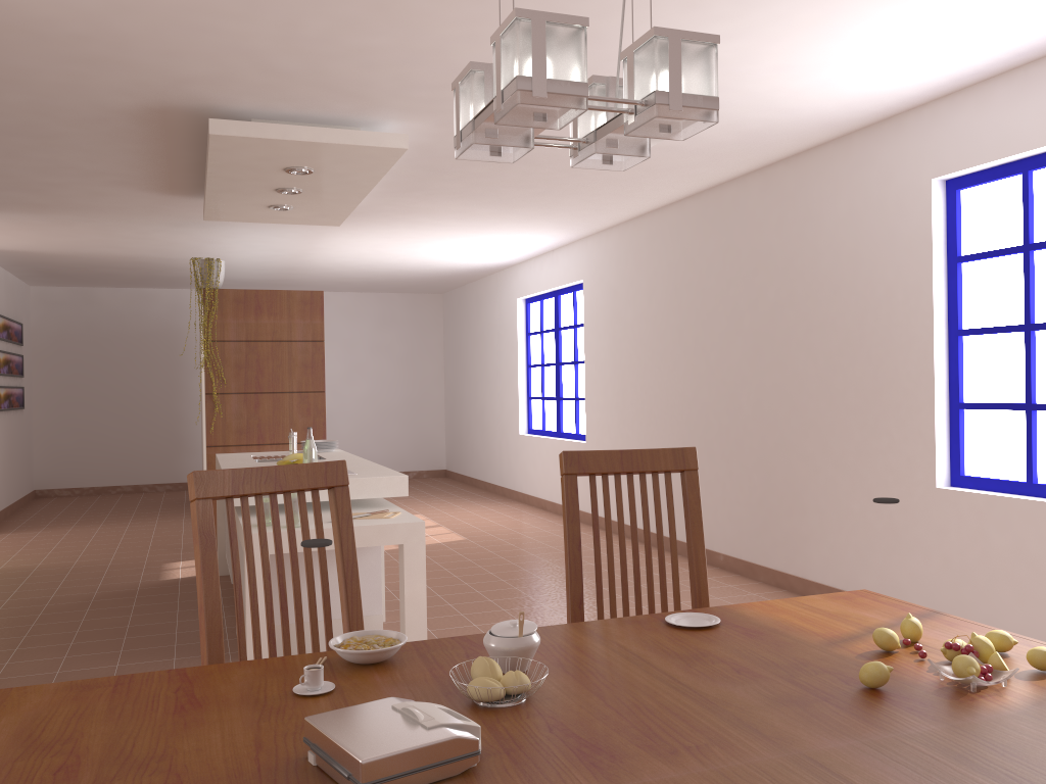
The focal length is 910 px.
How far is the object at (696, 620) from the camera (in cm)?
179.5
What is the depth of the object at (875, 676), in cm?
139.7
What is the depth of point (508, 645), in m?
1.478
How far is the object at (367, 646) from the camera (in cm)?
158.5
